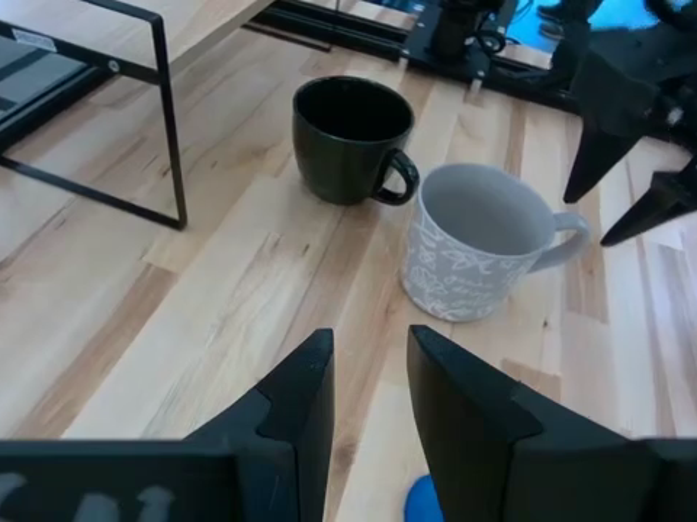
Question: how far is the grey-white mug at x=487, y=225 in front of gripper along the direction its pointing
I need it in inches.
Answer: 11.6 in.

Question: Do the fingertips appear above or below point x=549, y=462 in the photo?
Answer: Above.

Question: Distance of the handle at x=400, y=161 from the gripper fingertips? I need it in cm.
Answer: 33.1 cm.

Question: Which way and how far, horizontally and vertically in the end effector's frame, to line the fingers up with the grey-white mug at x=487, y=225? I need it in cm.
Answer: Right 12.7 cm, then down 4.9 cm.

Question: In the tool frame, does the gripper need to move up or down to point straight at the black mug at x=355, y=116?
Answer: Up.

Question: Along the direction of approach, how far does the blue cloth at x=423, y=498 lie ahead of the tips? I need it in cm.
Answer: 12.8 cm.

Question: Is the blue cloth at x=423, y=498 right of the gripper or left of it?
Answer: Right.

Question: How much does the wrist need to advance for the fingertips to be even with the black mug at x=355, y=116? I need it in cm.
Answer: 40.2 cm.

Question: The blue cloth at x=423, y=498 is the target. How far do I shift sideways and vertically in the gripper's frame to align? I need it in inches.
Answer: Right 2.0 in, then down 7.1 in.

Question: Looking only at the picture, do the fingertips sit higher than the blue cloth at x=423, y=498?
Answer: Yes.

